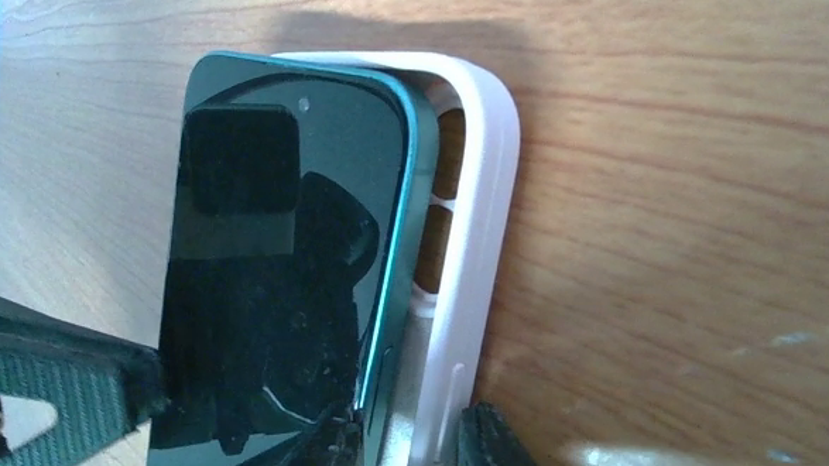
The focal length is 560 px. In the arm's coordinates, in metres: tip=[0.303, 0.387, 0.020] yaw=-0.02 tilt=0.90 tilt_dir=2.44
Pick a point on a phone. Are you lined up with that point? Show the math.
Phone: pixel (308, 160)
Spot straight below the gripper: (414, 422)
Offset right in the picture ≈ -0.018 m
Offset up in the picture ≈ 0.047 m
Picture right, in the arm's axes = (cos(yaw), sin(yaw)) = (cos(-0.02), sin(-0.02)) = (1.000, -0.020)
Picture up, in the arm's axes = (-sin(yaw), cos(yaw)) = (0.020, 1.000)
Move = offset right × picture right + offset up × picture up = -0.018 × (1.000, -0.020) + 0.047 × (0.020, 1.000) = (-0.017, 0.047) m
Target = tip + move = (0.303, 0.387) + (-0.017, 0.047) = (0.286, 0.434) m
Distance to move = √((-0.017)² + 0.047²) = 0.050 m
Lined up (within 0.02 m)? 0.050 ≥ 0.02, so no
